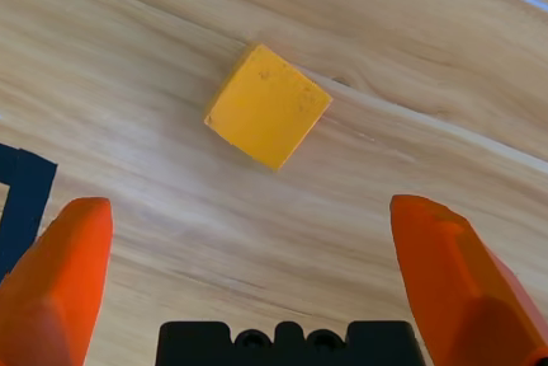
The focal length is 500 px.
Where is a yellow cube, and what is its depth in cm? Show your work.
Location: (268, 106)
Edges: (239, 148), (295, 66)
Span in pixels = √((295 − 239)² + (148 − 66)²) = 99 px
Physical span ≈ 4.0 cm
Distance from the camera = focal length × physical span ÷ span in pixels = 500 × 4.0 ÷ 99 = 20.2 cm
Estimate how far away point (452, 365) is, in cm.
11.1
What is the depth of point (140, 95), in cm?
24.1
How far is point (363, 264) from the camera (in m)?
0.266
